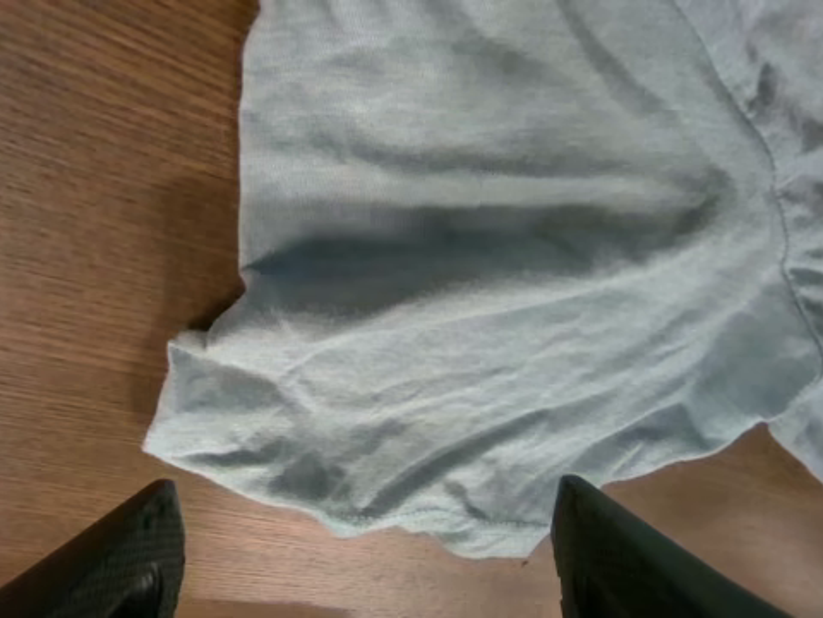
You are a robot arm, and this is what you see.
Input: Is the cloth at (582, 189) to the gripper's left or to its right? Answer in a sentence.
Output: Compared with the jaws, the cloth at (582, 189) is off to the right.
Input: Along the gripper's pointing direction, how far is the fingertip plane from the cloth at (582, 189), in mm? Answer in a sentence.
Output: The gripper's remaining advance to be level with the cloth at (582, 189) is 63mm.
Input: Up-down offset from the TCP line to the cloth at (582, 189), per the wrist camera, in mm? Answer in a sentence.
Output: In the end effector frame, the vertical misalignment between the approach axis and the cloth at (582, 189) is 39mm up.
